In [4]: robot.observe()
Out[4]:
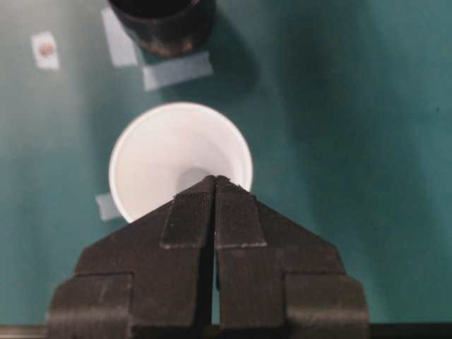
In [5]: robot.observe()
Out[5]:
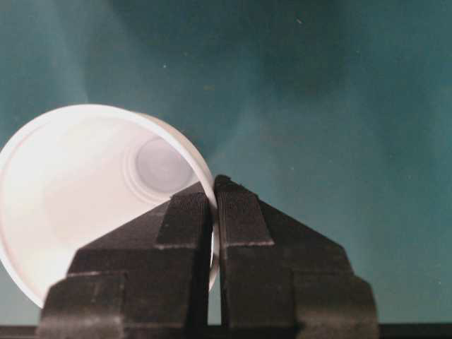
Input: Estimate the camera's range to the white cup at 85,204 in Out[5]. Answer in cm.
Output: about 17 centimetres
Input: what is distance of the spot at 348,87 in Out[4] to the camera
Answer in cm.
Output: about 34 centimetres
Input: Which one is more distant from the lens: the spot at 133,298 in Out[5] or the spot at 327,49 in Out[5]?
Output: the spot at 327,49 in Out[5]
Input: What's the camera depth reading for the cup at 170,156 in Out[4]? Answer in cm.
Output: about 31 centimetres
